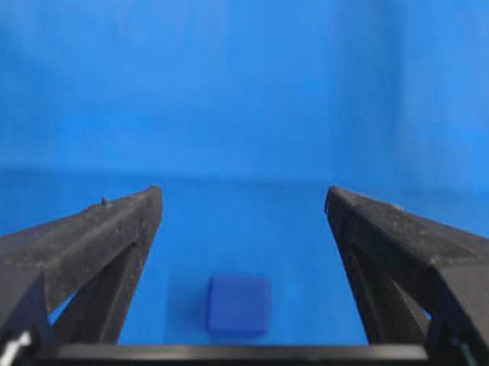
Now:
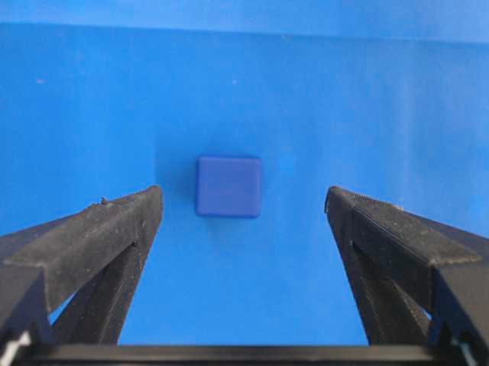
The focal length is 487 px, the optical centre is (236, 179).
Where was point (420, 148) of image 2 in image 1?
hidden
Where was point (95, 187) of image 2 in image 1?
hidden
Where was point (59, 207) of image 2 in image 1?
hidden
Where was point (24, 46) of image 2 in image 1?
[56, 177]
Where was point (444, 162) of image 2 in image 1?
hidden
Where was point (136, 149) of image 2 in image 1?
[149, 270]
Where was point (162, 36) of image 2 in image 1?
[179, 172]
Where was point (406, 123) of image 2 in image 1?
hidden
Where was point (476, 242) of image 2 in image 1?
on the gripper
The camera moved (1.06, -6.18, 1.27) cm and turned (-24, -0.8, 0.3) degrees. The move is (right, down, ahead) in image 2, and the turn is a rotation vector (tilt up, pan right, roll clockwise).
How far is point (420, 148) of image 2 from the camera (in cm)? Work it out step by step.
Match in image 1: hidden, so can't triangulate
Depth by eye ≈ 34.1 cm
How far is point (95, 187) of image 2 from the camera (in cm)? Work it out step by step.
Match in image 1: hidden, so can't triangulate
Depth by eye ≈ 33.3 cm
